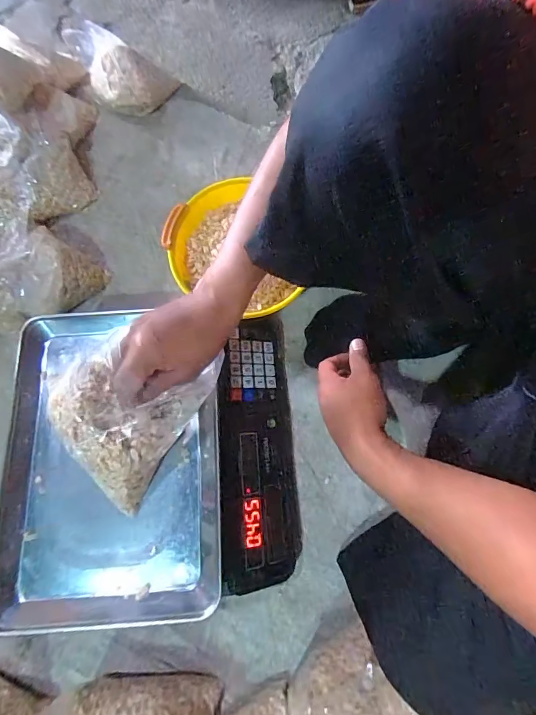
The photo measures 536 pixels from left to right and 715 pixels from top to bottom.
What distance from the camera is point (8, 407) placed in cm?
56.3

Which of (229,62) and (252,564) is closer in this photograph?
(252,564)

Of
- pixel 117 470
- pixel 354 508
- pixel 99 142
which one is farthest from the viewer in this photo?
pixel 99 142

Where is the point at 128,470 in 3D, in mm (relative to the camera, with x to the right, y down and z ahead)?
(-141, 110, 403)

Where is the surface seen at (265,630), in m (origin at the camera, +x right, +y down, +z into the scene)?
(-0.004, 0.325, 0.514)

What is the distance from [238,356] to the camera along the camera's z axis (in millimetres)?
517

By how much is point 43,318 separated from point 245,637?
0.463m

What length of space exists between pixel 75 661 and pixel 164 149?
75.7 cm

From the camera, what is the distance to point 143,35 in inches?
27.44

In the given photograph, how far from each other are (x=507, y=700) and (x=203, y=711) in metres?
0.306

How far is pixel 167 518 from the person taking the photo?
446mm

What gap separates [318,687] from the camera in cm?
44.1

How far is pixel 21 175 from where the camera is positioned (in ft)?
1.821

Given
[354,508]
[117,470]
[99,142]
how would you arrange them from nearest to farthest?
[117,470] < [354,508] < [99,142]

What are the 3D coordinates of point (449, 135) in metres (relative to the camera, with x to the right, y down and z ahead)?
(0.112, -0.139, 0.222)

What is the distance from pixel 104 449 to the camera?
15.30 inches

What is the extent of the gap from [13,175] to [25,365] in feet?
1.035

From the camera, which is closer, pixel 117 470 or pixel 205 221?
pixel 117 470

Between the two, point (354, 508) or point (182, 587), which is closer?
point (182, 587)

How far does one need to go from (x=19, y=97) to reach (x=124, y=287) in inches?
13.30

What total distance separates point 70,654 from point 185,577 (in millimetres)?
211

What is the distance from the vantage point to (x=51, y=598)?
42.9 cm

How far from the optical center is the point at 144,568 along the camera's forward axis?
0.436 metres
